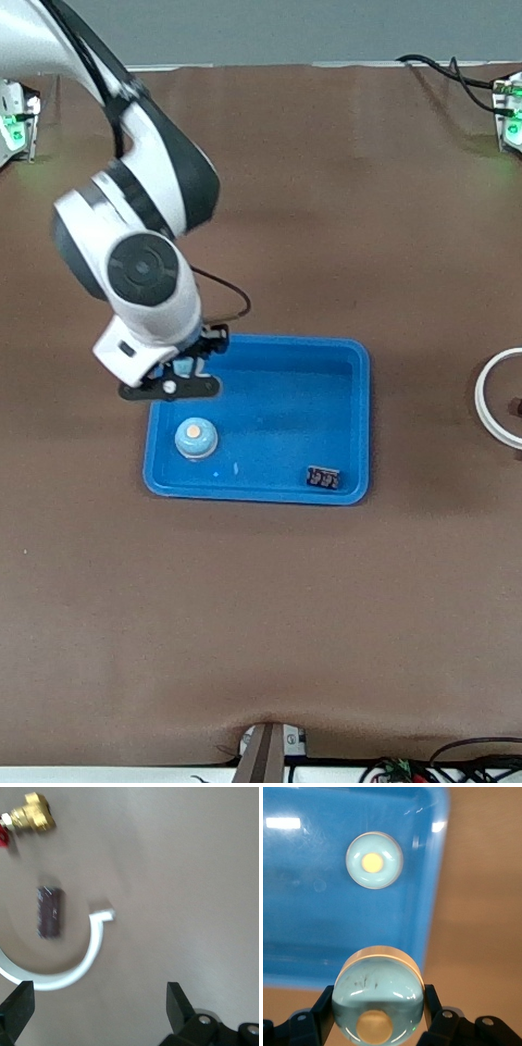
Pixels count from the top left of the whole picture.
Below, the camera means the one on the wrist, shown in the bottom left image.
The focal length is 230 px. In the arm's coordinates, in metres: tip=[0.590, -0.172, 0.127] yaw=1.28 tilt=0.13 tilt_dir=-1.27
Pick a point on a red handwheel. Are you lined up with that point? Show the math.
Red handwheel: pixel (1, 835)
Where the gripper would land: (117, 940)
Gap right in the image ≈ -0.130 m
Gap up in the image ≈ 0.133 m
Image right, in the arm's axes = (cos(yaw), sin(yaw)) = (cos(1.28), sin(1.28)) = (0.287, 0.958)
Image up, in the arm's axes = (-sin(yaw), cos(yaw)) = (-0.958, 0.287)
Move = gap right * image right + gap up * image up = -0.130 * (0.287, 0.958) + 0.133 * (-0.958, 0.287) = (-0.165, -0.086) m
Goal = tip + move = (0.590, -0.172) + (-0.165, -0.086) = (0.425, -0.258) m
Distance to move = sqrt((-0.165)^2 + (-0.086)^2) = 0.186 m
Lined up (within 0.02 m)? 0.186 >= 0.02, so no
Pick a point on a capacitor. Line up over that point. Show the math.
Capacitor: pixel (49, 912)
Where the gripper would land: (117, 940)
Gap right in the image ≈ -0.080 m
Gap up in the image ≈ 0.042 m
Image right, in the arm's axes = (cos(yaw), sin(yaw)) = (cos(1.28), sin(1.28)) = (0.287, 0.958)
Image up, in the arm's axes = (-sin(yaw), cos(yaw)) = (-0.958, 0.287)
Move = gap right * image right + gap up * image up = -0.080 * (0.287, 0.958) + 0.042 * (-0.958, 0.287) = (-0.063, -0.065) m
Goal = tip + move = (0.590, -0.172) + (-0.063, -0.065) = (0.527, -0.237) m
Distance to move = sqrt((-0.063)^2 + (-0.065)^2) = 0.091 m
Lined up already (within 0.02 m)? 0.091 >= 0.02, so no
